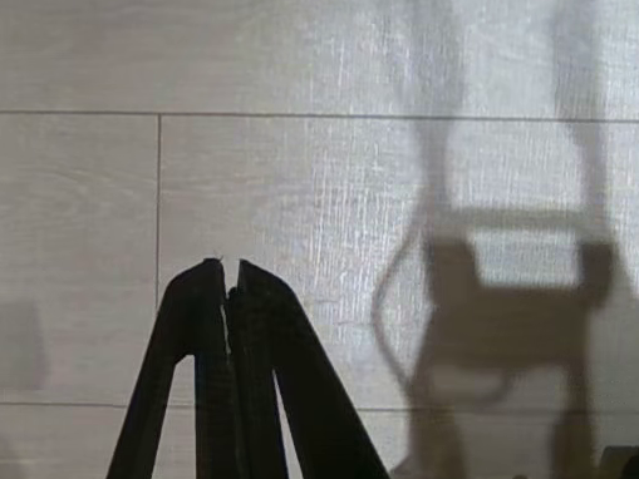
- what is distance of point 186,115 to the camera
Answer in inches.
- 21.7 in
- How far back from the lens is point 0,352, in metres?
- 0.525 m
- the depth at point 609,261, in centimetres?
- 60.0 cm
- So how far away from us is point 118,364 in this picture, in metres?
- 0.538 m
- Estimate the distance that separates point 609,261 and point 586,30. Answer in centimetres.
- 15.3 cm
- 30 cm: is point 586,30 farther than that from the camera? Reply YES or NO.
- YES
